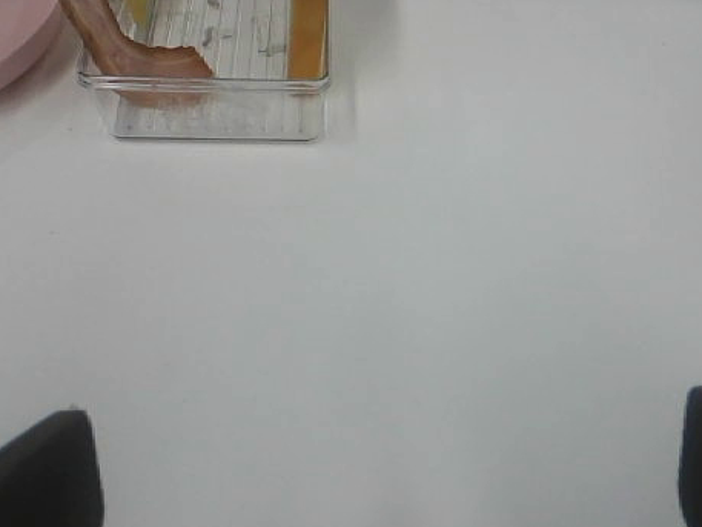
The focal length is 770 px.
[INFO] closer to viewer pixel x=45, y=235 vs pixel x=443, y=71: pixel x=45, y=235
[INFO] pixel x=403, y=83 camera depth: 48.2 cm
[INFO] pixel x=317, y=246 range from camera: 40.8 cm
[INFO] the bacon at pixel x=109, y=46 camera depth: 42.7 cm
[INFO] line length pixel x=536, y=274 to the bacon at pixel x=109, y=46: 26.3 cm
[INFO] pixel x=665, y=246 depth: 41.7 cm
